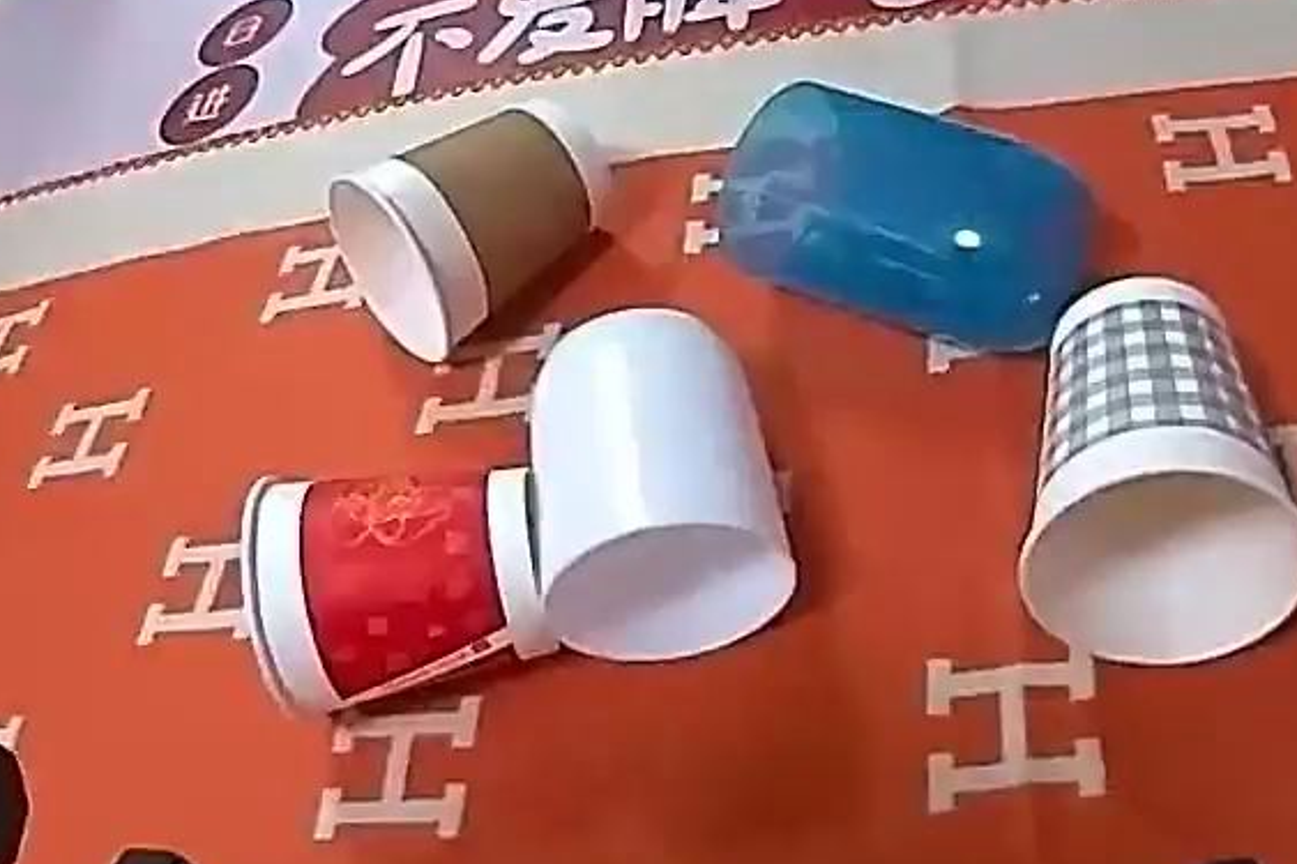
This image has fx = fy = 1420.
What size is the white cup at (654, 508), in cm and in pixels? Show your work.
Physical size ≈ 10.3 cm
Opposite edges: (615, 312), (684, 655)
Apparent size = √((684 - 615)² + (655 - 312)²) = 350 px
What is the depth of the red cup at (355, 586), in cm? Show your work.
Physical size ≈ 8.0 cm
Opposite edges: (249, 603), (534, 558)
Apparent size = √((534 - 249)² + (603 - 558)²) = 289 px
Distance = focal length × physical size / apparent size = 1420 × 8.0 / 289 = 39.3 cm
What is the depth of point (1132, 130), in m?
0.496
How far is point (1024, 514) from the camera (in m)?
0.407
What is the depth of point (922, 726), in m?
0.375
